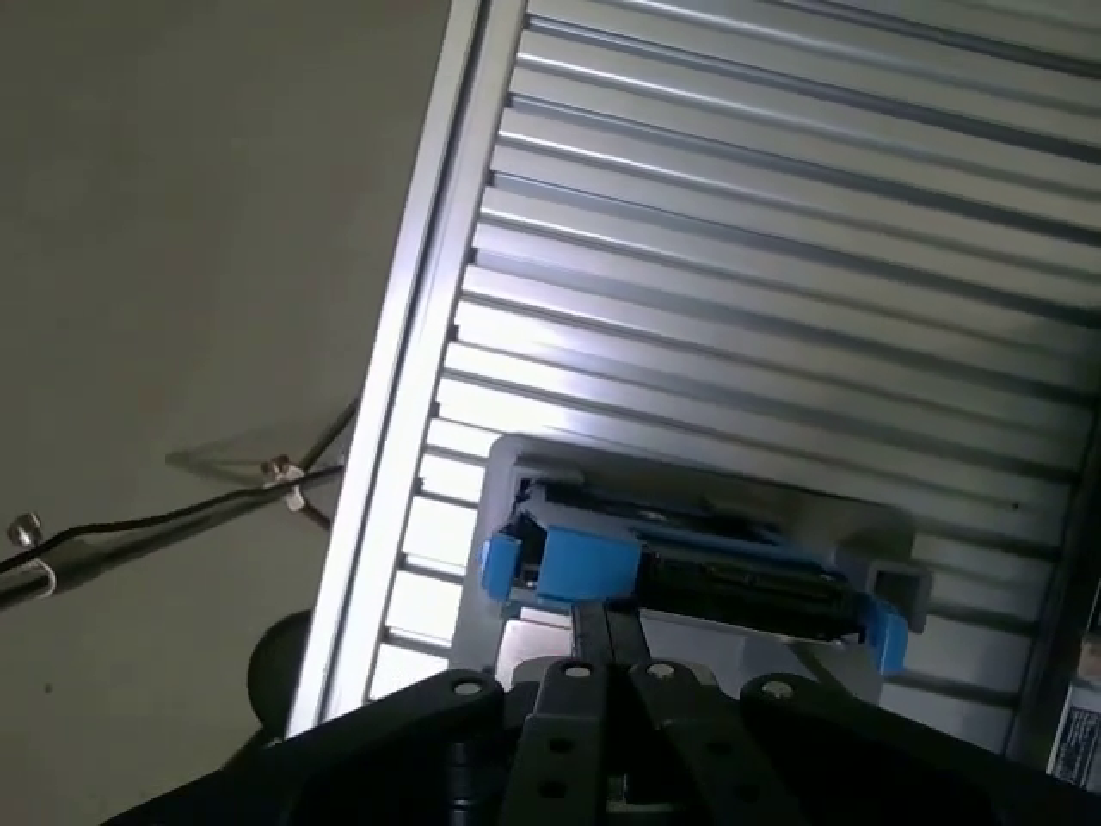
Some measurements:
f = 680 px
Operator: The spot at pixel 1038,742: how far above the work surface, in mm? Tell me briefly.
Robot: It's 15 millimeters up.
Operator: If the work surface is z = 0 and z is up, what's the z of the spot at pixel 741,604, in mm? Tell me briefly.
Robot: Its height is 153 millimeters.
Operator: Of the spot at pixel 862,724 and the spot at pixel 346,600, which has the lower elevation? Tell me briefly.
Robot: It's the spot at pixel 346,600.
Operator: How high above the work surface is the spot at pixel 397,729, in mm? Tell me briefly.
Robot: Its height is 249 millimeters.
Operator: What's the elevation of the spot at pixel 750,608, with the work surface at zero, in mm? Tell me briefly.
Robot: Its height is 153 millimeters.
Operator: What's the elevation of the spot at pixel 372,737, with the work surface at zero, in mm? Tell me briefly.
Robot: It's 251 millimeters up.
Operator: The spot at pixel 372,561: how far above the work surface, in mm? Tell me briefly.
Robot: Its height is 0 millimeters.
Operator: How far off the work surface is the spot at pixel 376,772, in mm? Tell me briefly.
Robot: Its height is 252 millimeters.
